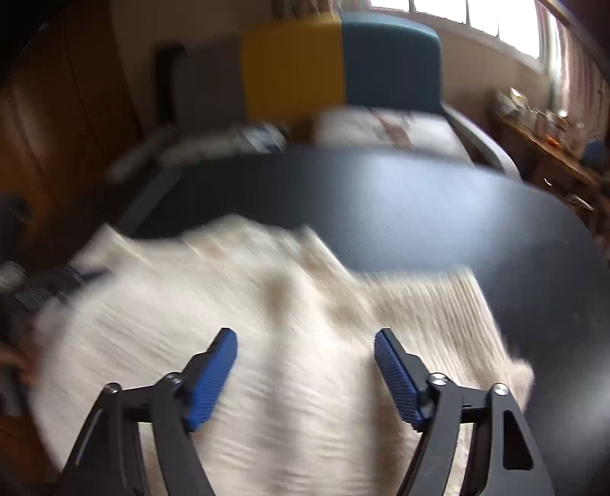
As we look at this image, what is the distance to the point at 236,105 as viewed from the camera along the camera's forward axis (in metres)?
0.738

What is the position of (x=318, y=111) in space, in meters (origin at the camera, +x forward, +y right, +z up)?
(0.707, 0.053, 0.549)

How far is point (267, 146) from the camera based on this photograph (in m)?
0.672

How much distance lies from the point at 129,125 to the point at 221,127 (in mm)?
841

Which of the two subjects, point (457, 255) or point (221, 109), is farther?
point (221, 109)

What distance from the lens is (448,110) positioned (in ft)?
1.943

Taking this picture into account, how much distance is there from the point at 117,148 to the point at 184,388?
1.572 meters

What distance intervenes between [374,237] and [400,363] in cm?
14.3

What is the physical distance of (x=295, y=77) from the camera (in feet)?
2.154

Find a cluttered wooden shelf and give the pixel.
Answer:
(552, 141)

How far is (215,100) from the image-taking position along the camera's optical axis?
2.376 ft

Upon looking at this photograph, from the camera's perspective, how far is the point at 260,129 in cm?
70.3

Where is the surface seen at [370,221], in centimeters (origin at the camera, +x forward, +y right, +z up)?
(22.2, 6.5, 4.4)

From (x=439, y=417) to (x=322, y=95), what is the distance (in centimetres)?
92.4

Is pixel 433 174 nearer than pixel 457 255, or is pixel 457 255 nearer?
pixel 457 255

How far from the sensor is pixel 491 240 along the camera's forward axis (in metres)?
0.191

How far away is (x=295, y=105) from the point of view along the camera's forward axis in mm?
727

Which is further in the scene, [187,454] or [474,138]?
[474,138]
